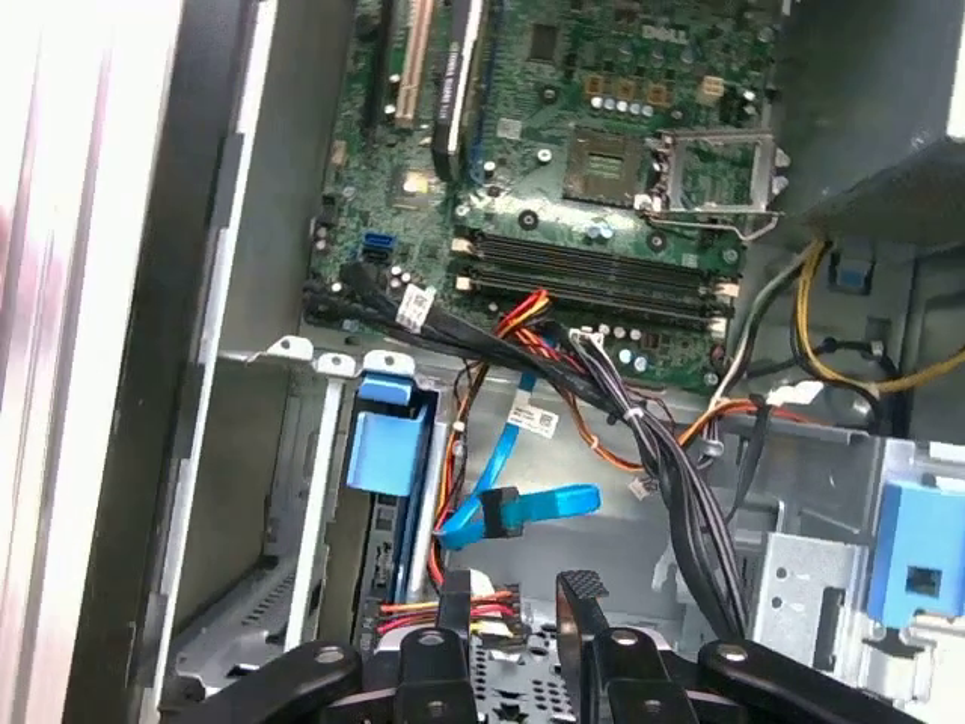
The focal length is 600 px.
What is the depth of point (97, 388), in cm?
36.6
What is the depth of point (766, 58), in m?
0.348
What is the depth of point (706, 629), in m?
0.320
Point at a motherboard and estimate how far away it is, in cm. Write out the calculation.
Pixel: (575, 150)
Opposite edges: (324, 186), (770, 196)
Size in pixels = √((770 − 324)² + (196 − 186)²) = 446 px
Physical size ≈ 24.9 cm
Depth = focal length × physical size ÷ size in pixels = 600 × 24.9 ÷ 446 = 33.5 cm
